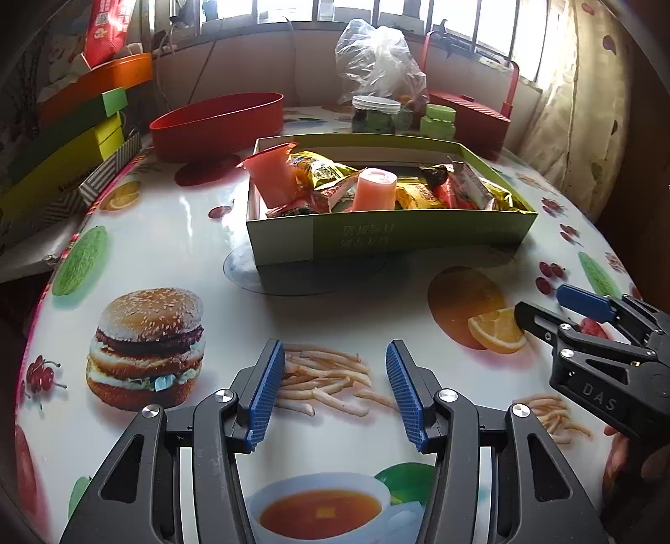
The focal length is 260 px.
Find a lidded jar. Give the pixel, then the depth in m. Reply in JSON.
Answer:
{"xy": [375, 113], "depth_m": 0.302}

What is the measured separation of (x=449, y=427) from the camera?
0.062 meters

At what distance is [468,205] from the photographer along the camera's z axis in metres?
0.181

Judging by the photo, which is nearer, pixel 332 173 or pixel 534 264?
pixel 332 173

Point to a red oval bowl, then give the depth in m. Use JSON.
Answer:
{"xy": [218, 124], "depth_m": 0.245}

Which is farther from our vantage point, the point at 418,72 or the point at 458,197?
the point at 418,72

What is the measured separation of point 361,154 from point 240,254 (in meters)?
0.179

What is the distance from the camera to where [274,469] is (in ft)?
0.299

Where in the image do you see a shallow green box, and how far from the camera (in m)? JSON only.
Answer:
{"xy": [419, 232], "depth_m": 0.169}

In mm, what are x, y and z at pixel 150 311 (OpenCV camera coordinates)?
(-118, 20, 136)

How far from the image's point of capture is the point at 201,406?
6.9 cm

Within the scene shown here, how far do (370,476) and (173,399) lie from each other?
0.342 ft

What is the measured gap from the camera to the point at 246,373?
0.299 ft

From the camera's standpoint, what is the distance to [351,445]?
10.1cm

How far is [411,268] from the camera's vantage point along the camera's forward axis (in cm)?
17.1

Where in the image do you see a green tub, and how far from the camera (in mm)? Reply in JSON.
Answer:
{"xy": [438, 121], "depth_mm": 332}

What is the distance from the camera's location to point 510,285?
0.167 metres

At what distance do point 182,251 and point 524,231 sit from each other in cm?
29.6

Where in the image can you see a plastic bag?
[377, 59]

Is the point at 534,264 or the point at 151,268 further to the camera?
the point at 534,264

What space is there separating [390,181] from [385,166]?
0.122m

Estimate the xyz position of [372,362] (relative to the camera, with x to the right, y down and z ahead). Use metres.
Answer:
(0.021, 0.042, 0.129)
